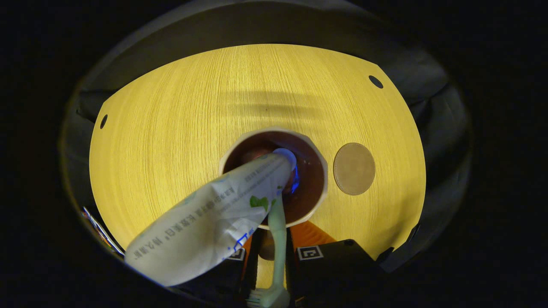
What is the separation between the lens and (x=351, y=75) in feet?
0.77

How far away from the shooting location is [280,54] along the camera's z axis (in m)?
0.22

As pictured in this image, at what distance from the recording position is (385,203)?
7.90 inches
